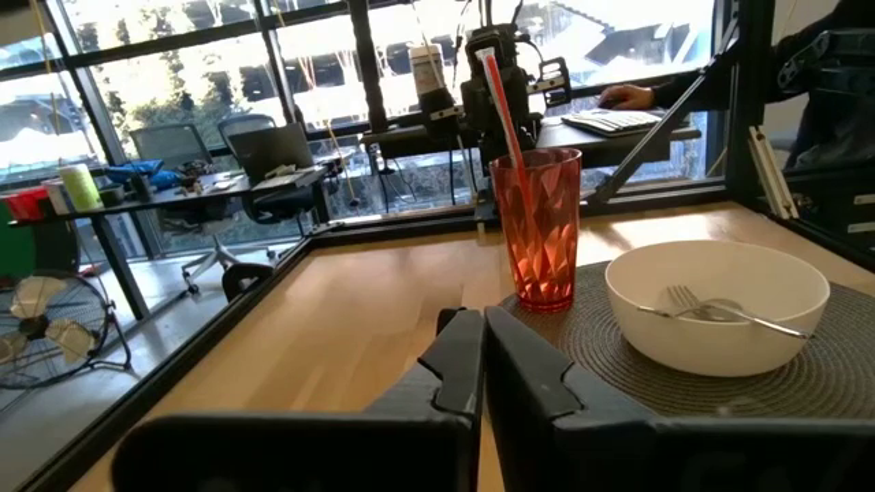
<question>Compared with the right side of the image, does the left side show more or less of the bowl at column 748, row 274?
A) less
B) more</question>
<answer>A</answer>
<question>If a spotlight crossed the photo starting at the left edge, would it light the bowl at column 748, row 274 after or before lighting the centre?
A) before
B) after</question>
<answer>B</answer>
